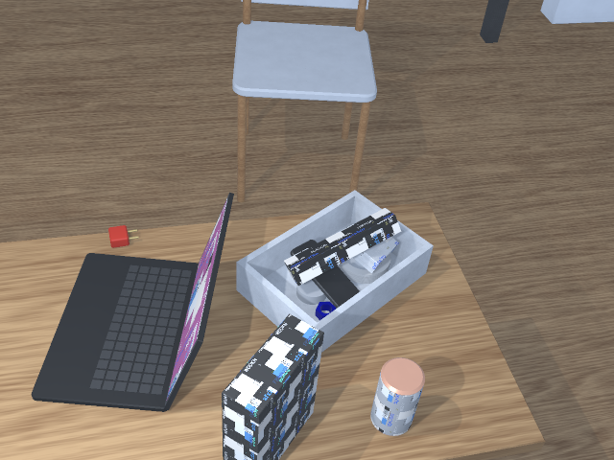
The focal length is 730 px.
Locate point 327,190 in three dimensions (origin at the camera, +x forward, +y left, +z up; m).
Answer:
(2.574, -0.073, 0.141)

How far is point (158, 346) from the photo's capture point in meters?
1.207

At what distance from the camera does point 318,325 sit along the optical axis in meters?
1.182

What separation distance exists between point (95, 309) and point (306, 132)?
1672 mm

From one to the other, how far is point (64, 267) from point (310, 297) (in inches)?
17.66

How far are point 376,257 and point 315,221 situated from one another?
5.39 inches

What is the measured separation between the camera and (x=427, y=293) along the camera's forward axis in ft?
4.423

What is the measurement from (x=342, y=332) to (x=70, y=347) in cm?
44.7

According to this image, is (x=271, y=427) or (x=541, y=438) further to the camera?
(x=541, y=438)

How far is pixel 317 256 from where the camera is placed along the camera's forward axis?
1.262 metres

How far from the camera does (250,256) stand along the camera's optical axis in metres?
1.282

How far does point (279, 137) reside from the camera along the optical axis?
9.097ft

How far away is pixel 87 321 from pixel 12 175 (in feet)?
4.799

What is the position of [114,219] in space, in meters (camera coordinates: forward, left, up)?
(2.393, 0.625, 0.033)

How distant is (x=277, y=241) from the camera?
1.312 meters

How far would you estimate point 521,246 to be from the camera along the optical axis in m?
2.437

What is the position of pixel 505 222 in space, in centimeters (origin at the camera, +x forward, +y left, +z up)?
(251.7, -68.9, 2.5)

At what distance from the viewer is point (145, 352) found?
119.7cm

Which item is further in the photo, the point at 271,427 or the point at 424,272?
the point at 424,272

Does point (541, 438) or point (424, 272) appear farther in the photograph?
point (424, 272)

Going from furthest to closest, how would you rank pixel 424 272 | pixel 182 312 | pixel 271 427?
pixel 424 272 → pixel 182 312 → pixel 271 427

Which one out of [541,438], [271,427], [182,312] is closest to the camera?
[271,427]

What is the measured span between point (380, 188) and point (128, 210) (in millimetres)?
875
